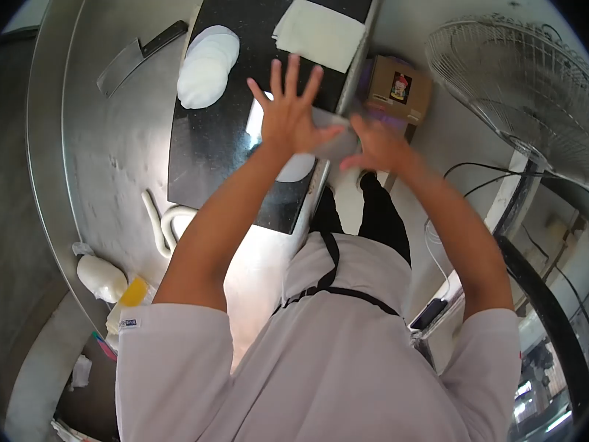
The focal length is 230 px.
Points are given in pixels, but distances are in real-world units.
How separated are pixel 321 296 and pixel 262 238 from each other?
0.236m

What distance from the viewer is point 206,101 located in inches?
14.39

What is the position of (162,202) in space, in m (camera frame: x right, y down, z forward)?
(-0.325, -0.049, 0.492)

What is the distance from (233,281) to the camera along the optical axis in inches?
24.28

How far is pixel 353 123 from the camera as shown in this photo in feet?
1.189

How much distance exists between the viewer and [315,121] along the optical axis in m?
0.373

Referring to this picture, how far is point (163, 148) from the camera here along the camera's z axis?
418mm

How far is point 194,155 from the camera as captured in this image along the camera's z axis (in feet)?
1.401

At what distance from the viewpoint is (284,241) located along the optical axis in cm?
54.6

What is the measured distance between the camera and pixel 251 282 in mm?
608

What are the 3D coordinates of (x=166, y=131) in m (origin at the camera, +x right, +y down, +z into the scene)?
(-0.270, -0.194, 0.398)

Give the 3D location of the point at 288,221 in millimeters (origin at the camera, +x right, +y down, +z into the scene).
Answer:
(-13, 0, 493)

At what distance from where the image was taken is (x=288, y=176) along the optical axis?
44.9 centimetres
